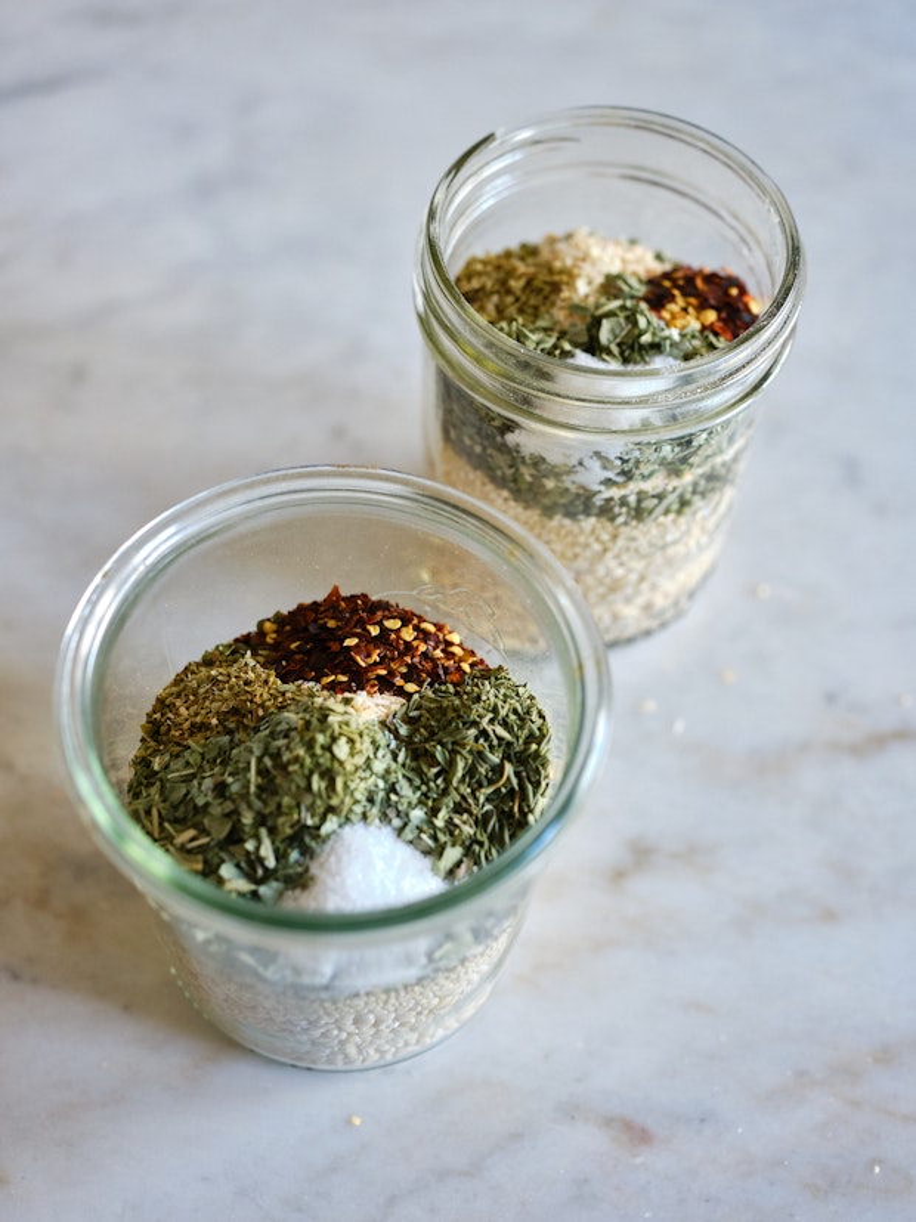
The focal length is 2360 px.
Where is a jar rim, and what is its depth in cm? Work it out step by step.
Position in the image: (232, 510)
Edge pixels: (55, 705), (605, 656)
Size in pixels = √((605 − 55)² + (705 − 656)²) = 552 px
Actual size ≈ 9.0 cm
Distance from the camera = focal length × actual size / size in pixels = 2360 × 9.0 / 552 = 38.5 cm
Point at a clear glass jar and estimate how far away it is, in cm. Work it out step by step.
Position in the image: (220, 600)
Edge pixels: (318, 467), (340, 1066)
Size in pixels = √((340 − 318)² + (1066 − 467)²) = 599 px
Actual size ≈ 10.2 cm
Distance from the camera = focal length × actual size / size in pixels = 2360 × 10.2 / 599 = 40.2 cm
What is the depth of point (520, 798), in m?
0.385
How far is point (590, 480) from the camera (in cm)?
42.9
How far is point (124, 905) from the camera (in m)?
0.433
